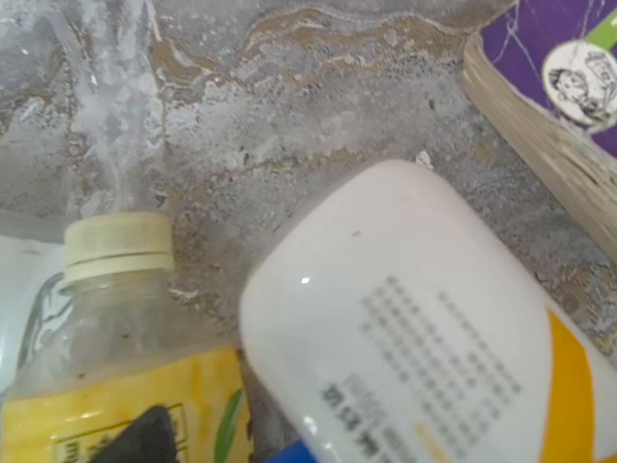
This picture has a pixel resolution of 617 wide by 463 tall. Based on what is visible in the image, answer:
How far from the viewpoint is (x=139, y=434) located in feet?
0.322

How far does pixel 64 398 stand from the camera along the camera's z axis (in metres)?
0.145

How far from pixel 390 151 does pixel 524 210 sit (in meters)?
0.049

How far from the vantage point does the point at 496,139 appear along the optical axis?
15.1 cm

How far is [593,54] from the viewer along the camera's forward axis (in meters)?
0.112

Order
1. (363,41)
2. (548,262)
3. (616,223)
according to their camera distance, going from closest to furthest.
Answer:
(616,223) → (548,262) → (363,41)

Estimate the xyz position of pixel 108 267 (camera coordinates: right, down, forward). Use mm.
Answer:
(-56, 8, 161)

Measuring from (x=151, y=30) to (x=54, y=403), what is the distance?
127 mm

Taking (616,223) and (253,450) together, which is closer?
(616,223)

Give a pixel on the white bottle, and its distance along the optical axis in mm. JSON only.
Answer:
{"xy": [429, 330], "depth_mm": 96}

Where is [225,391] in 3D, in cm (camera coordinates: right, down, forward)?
(-2.2, 4.1, 15.6)

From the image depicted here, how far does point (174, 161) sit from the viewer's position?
0.198 metres

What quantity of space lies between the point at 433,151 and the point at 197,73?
9.6 cm

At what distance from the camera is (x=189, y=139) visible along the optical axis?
19.5 centimetres

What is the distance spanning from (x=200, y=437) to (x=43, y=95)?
150 millimetres

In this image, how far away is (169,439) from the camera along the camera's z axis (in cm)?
10.5

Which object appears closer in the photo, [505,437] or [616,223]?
[505,437]

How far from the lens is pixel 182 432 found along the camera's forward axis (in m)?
0.144
